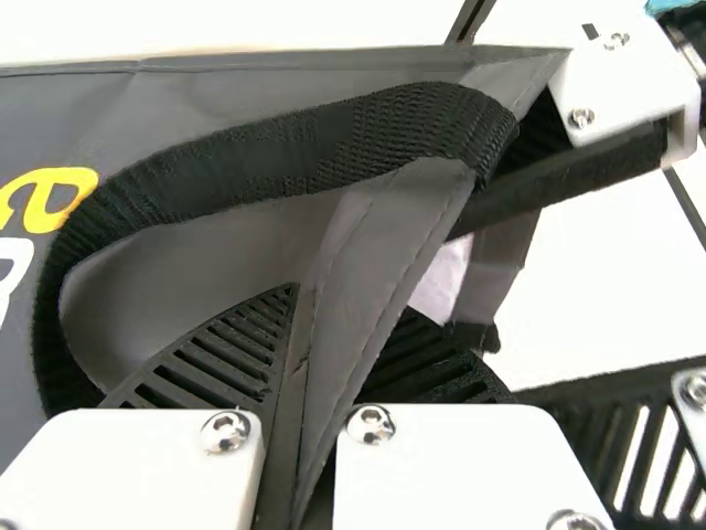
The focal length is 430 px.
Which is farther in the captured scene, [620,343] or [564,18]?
[564,18]

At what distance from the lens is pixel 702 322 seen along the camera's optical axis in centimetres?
43.5

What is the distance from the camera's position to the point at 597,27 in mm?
519

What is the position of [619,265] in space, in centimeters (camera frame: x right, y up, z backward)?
(27.2, -0.8, -43.6)

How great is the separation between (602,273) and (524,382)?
0.472 ft

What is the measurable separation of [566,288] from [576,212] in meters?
0.08

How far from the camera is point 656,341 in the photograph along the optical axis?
0.42 metres

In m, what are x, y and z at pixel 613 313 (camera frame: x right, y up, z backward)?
(0.257, -0.054, -0.421)

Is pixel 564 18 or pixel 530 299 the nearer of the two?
pixel 530 299

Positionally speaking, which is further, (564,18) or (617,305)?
(564,18)

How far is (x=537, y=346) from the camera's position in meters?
0.40

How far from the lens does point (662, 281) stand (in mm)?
440

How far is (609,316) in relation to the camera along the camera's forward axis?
1.374 feet

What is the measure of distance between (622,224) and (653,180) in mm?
74

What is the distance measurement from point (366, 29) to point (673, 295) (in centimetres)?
40.6

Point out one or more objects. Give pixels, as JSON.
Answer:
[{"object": "bag", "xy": [368, 254]}]

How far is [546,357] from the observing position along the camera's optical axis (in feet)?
1.30

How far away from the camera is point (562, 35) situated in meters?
0.51
